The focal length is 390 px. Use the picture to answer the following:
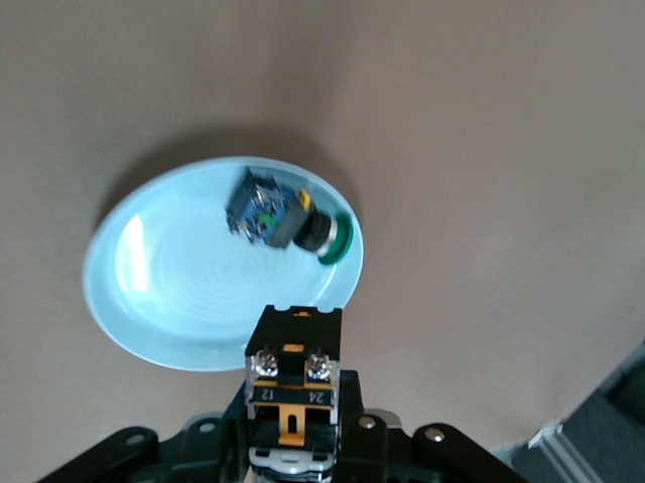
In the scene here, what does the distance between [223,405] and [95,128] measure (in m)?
0.282

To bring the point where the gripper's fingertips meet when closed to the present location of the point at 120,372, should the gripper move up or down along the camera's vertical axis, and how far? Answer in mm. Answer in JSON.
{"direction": "down", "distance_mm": 40}

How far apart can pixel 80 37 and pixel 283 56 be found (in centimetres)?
9.6

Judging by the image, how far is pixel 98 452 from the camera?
104 millimetres

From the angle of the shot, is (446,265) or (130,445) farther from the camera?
(446,265)

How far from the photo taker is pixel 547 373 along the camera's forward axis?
1.957 feet

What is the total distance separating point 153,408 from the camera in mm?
349

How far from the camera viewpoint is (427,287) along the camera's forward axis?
370mm

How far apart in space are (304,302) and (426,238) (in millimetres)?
116

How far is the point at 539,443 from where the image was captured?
826 mm

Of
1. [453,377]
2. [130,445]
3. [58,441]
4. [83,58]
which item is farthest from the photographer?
[453,377]

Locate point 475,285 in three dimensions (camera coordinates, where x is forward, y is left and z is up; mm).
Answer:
(392, -151, -40)

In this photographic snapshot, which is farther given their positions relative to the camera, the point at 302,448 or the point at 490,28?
the point at 490,28

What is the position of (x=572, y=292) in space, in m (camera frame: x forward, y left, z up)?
(0.468, -0.298, -0.056)

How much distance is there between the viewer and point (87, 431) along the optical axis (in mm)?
339

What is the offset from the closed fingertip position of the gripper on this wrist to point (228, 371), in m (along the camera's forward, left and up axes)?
(0.188, 0.078, -0.052)

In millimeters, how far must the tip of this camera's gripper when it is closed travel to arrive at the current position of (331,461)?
44

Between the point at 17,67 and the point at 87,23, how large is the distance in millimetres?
38

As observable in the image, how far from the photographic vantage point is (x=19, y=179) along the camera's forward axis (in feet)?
0.669

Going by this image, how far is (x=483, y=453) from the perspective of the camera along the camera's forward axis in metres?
0.101

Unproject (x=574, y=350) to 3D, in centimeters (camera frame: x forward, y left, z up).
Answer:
(57.6, -37.1, -15.6)

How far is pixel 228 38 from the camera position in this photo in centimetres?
19.6

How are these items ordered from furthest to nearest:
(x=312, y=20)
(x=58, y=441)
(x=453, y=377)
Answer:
(x=453, y=377) → (x=58, y=441) → (x=312, y=20)

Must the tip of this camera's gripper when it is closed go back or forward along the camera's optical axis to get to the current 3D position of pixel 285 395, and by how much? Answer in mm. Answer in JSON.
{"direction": "back", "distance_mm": 41}

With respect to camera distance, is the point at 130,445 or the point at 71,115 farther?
the point at 71,115

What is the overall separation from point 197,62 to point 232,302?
172mm
